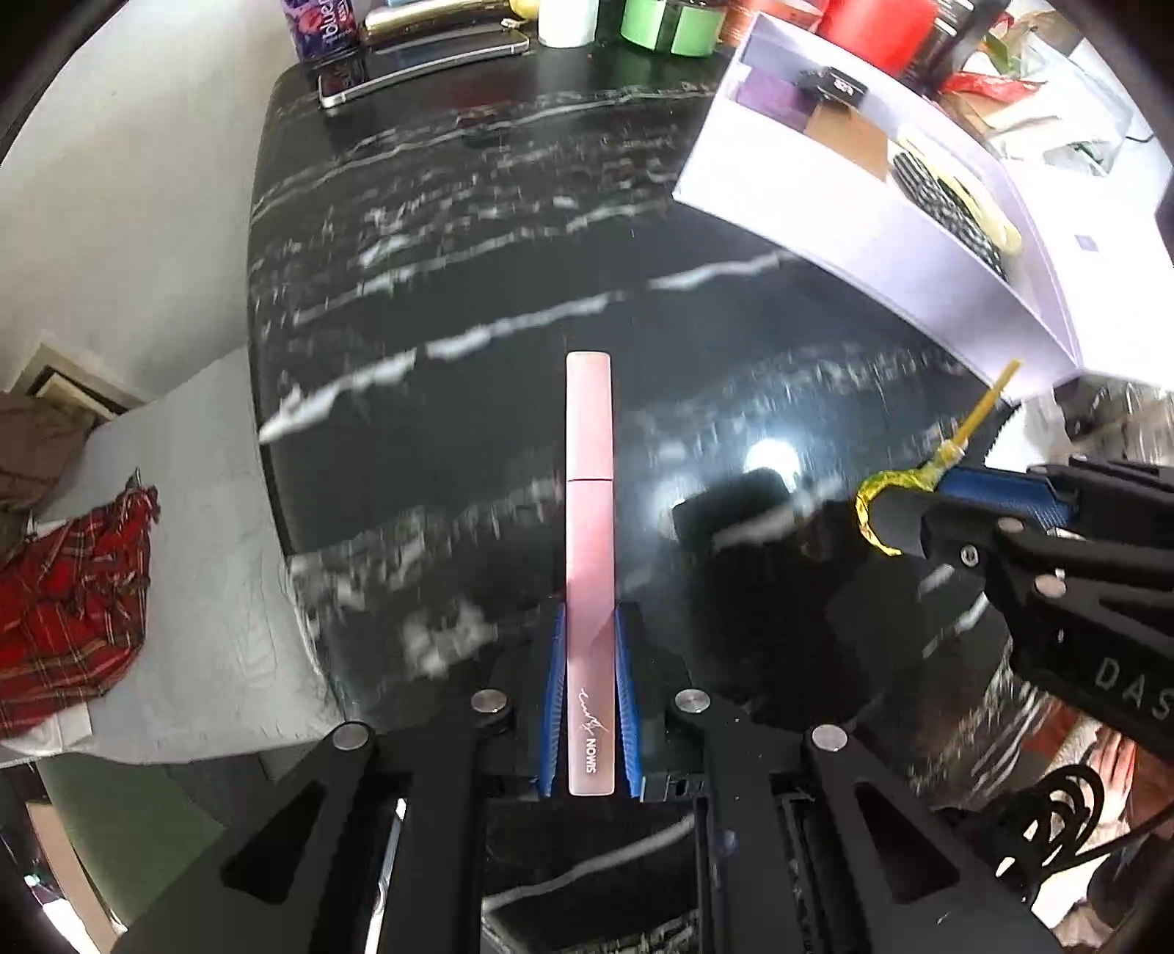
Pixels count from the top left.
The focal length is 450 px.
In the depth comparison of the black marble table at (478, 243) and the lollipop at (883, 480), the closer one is the lollipop.
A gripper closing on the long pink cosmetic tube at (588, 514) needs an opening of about 13 millimeters.
